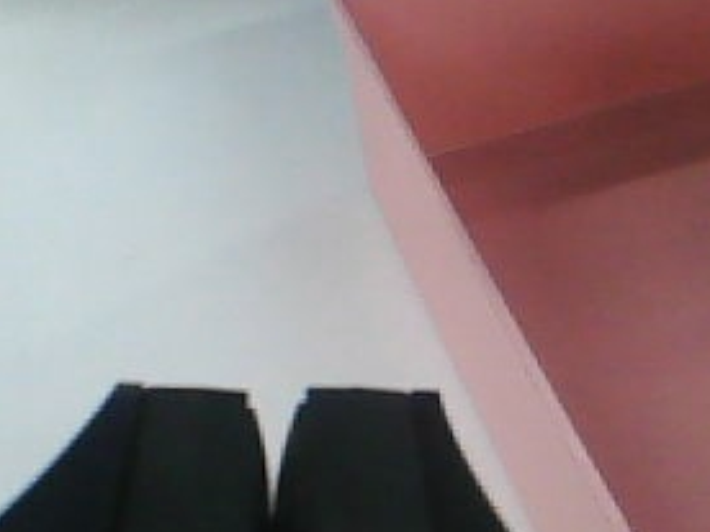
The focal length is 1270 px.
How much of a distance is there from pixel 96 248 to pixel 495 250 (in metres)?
0.152

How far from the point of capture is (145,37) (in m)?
0.559

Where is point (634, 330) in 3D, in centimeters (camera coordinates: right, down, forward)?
(9.6, 2.2, 45.3)

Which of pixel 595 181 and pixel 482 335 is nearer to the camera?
pixel 482 335

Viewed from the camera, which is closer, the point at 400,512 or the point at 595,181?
the point at 400,512

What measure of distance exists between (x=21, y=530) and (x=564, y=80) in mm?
438

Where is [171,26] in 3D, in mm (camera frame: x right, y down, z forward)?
(-83, -108, 564)

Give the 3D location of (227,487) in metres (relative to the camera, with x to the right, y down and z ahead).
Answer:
(-0.010, 0.017, 0.097)

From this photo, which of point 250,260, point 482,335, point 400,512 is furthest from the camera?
point 250,260

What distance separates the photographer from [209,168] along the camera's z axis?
20.06 inches

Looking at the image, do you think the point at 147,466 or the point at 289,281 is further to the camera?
the point at 289,281

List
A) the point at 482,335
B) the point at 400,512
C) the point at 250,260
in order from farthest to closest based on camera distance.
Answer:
the point at 250,260
the point at 482,335
the point at 400,512

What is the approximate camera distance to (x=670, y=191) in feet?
1.619

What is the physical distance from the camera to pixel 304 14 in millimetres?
568

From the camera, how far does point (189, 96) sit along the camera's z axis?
21.11 inches

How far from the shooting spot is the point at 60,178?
19.95 inches

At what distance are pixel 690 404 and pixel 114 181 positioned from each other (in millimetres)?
233

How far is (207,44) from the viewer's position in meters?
0.557

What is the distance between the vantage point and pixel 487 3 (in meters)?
0.466

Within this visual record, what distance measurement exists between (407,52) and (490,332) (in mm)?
146

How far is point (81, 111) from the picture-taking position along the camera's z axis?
20.93 inches

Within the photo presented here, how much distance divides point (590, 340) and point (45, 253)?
0.674 feet
